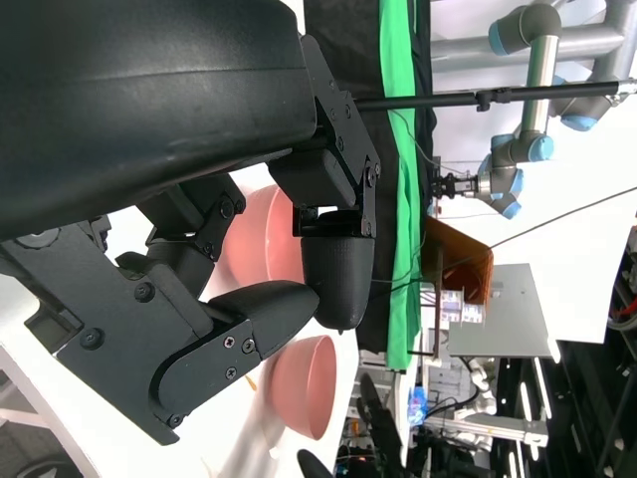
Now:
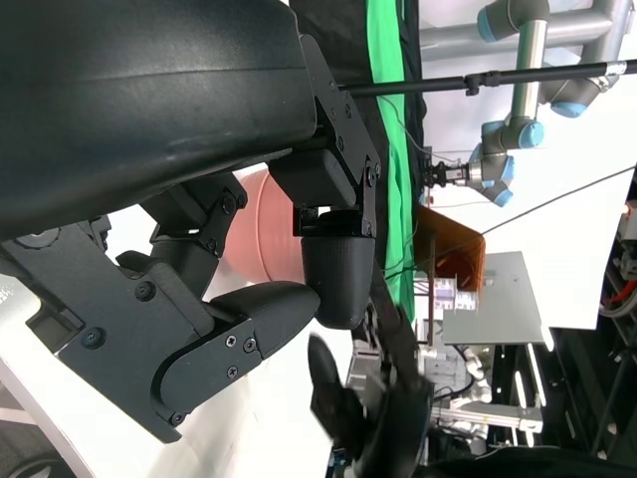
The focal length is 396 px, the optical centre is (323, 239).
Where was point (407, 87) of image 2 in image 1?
[418, 101]
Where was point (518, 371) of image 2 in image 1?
[523, 383]
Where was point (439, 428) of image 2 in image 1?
[442, 439]
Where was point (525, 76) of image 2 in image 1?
[535, 93]
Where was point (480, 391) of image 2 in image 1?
[484, 403]
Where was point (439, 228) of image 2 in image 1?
[447, 240]
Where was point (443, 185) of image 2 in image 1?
[451, 197]
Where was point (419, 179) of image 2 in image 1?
[428, 190]
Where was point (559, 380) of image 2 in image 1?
[566, 393]
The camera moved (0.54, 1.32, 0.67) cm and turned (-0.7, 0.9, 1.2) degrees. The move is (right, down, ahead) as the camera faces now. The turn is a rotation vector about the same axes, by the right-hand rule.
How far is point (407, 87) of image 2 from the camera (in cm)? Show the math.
Match in image 1: (418, 101)
Lens distortion: small
With the camera's turn undone = (418, 101) rotated by (0.7, -0.9, -1.2) degrees = (409, 94)
Shift in y = 94 - 87 = 7 px, too small to triangulate
Depth ~ 79.3 cm
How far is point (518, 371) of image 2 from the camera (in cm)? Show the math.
Match in image 1: (523, 383)
Lens distortion: small
With the camera's turn undone = (523, 383) rotated by (0.7, -0.9, -1.2) degrees = (517, 372)
Shift in x = 517 - 518 = -1 px, too small to triangulate
Depth ~ 478.7 cm
